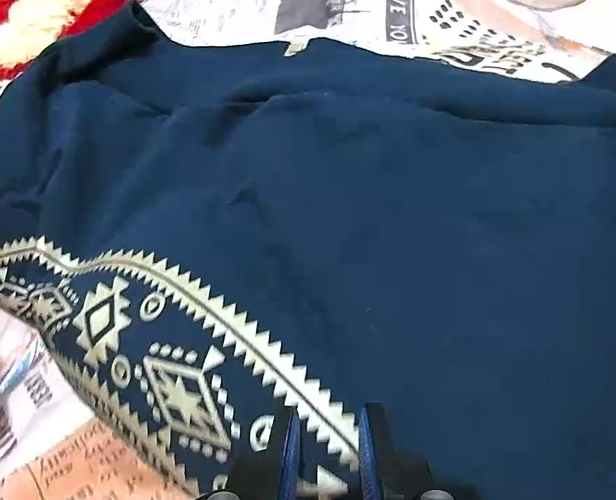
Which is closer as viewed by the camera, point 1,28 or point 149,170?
point 149,170

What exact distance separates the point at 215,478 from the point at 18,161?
0.762ft

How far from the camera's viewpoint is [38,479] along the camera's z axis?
0.157 meters

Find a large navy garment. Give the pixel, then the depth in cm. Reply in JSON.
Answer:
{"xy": [396, 222], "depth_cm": 16.0}

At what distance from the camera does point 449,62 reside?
259 mm

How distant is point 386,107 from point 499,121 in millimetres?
50

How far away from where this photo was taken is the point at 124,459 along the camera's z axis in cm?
16.8

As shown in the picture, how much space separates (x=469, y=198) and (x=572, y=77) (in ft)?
0.605

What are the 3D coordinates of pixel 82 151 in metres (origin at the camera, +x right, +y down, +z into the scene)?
(-0.140, -0.065, 0.244)

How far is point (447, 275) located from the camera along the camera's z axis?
14.0 cm

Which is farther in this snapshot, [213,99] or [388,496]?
[213,99]

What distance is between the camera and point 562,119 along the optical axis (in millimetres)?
159

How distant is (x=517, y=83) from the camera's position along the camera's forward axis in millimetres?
173

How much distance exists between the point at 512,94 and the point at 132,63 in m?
0.250

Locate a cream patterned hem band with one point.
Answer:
(154, 350)

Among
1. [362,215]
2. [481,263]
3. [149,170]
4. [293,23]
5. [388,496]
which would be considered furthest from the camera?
[293,23]

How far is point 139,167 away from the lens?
0.765 ft

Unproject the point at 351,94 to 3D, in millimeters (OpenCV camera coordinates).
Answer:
(20, -75, 201)

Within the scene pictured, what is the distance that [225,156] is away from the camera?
0.699 ft
